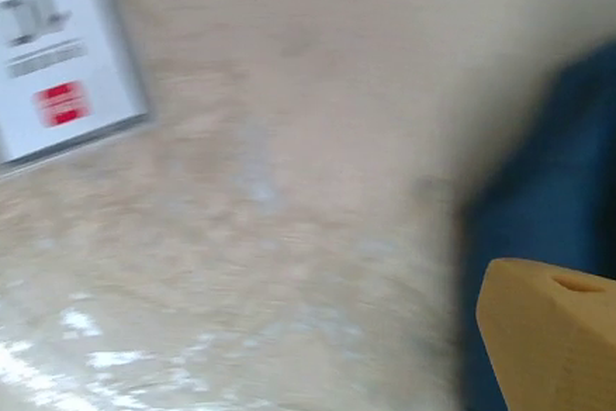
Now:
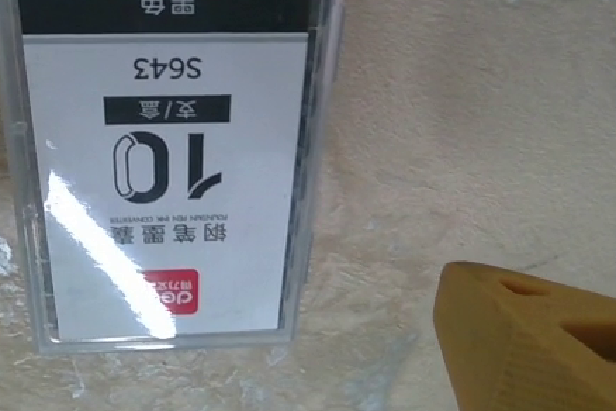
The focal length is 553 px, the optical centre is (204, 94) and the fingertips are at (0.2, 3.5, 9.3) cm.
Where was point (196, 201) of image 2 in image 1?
[60, 33]
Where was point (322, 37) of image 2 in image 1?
out of view
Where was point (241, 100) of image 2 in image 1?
out of view
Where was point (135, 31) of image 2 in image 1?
out of view
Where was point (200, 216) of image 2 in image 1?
[60, 42]
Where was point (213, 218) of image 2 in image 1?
[68, 42]
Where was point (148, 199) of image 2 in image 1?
[25, 37]
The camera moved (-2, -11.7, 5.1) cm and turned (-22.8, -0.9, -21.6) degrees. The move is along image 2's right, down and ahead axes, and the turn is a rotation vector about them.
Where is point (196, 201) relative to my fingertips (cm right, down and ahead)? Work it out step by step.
Same point in image 1: (60, 33)
Lens distortion: small
Without the rotation = (60, 33) rotated by (22.8, 0.9, 21.6) degrees = (130, -266)
Disparity in y = -266 - 201 = -467 px
Pixels from centre = -266 - 94 = -360 px
Depth = (focal length * move down - pixels from centre * move ahead) / disparity = (553 * (-11.7) - (-360) * 5.1) / (-467) = (-6470.1 - (-1836)) / (-467) = -4634.1 / (-467) = 9.9 cm
Right of the camera = (x - centre x) * depth / focal length = (196 - 204) * 9.9 / 553 = -0.1 cm
Down from the camera = (y - centre y) * depth / focal length = (201 - 94) * 9.9 / 553 = 1.9 cm
From the fingertips = (right, down, depth) - fingertips = (-0.1, 1.9, 9.9) - (0.2, 3.5, 9.3) = (-0.3, -1.6, 0.6) cm
Between the fingers? maybe
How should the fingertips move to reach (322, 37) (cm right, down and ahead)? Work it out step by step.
Same point in image 1: out of view, so can't triangulate
Estimated depth ≈ 9.1 cm
Right of the camera = (x - centre x) * depth / focal length = (322 - 204) * 9.1 / 553 = 1.9 cm
Down from the camera = (y - centre y) * depth / focal length = (37 - 94) * 9.1 / 553 = -0.9 cm
From the fingertips = (right, down, depth) - fingertips = (1.9, -0.9, 9.1) - (0.2, 3.5, 9.3) = (1.7, -4.4, -0.2) cm
Between the fingers? no
